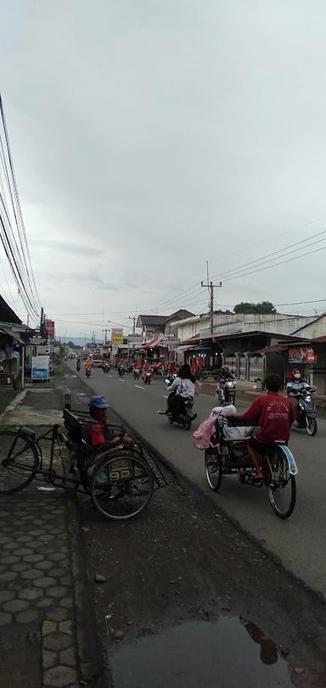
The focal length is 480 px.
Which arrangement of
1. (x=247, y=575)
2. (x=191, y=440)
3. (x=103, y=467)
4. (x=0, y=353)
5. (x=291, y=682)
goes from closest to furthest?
1. (x=291, y=682)
2. (x=247, y=575)
3. (x=103, y=467)
4. (x=191, y=440)
5. (x=0, y=353)

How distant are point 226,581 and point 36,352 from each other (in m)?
28.8

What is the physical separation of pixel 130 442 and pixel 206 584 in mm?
1829

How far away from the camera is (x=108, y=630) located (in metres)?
3.09

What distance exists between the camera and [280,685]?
2604 millimetres

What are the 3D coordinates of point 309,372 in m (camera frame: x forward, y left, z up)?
(24.61, -7.50, -1.48)

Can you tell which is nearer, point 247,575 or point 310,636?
point 310,636

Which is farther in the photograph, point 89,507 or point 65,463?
point 65,463

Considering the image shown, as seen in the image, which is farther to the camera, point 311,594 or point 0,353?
point 0,353

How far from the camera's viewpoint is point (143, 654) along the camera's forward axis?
285 cm

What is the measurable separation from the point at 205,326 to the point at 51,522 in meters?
49.0

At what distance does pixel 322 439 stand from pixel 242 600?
794cm

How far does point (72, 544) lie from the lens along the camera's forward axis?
438 centimetres

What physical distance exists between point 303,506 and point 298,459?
2.81 metres

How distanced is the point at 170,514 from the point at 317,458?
13.5 ft

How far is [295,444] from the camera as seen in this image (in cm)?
1003

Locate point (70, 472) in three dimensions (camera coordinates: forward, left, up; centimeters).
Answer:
(629, 122, -169)

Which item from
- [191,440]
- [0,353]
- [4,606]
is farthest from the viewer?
[0,353]

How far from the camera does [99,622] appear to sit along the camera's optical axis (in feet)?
10.4

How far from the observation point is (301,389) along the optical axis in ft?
40.2

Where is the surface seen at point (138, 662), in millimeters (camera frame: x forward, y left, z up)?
(2775, 140, -1844)

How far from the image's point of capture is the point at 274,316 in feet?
144

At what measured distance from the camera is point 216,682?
8.56 ft
